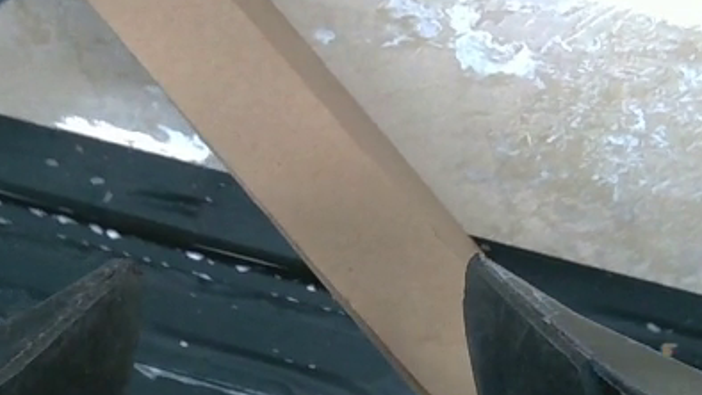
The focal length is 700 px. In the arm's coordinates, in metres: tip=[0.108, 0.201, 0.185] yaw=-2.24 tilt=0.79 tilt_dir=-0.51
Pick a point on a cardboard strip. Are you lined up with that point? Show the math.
Cardboard strip: pixel (294, 136)
Where the gripper would land, going straight down: (325, 242)
Offset right in the picture ≈ -0.008 m
Offset up in the picture ≈ 0.029 m
Picture right, in the arm's axes = (cos(yaw), sin(yaw)) = (cos(-2.24), sin(-2.24)) = (-0.620, -0.784)
Picture up, in the arm's axes = (-sin(yaw), cos(yaw)) = (0.784, -0.620)
Move = offset right × picture right + offset up × picture up = -0.008 × (-0.620, -0.784) + 0.029 × (0.784, -0.620) = (0.028, -0.012) m
New position = tip + move = (0.108, 0.201) + (0.028, -0.012) = (0.136, 0.189) m
Length of the move = √(0.028² + (-0.012)²) = 0.030 m
Lined up (within 0.02 m)? 0.030 ≥ 0.02, so no
